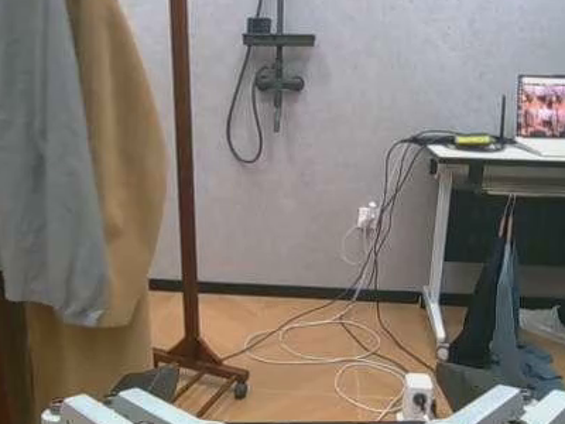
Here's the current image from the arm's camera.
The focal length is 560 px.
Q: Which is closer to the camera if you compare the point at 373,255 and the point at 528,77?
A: The point at 528,77.
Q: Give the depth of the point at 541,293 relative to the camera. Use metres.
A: 2.40 m.
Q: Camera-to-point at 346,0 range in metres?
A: 2.20 m.
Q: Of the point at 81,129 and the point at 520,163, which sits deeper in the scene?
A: The point at 520,163.
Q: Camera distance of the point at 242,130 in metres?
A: 2.35 m.
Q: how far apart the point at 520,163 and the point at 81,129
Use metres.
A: 1.43 m.
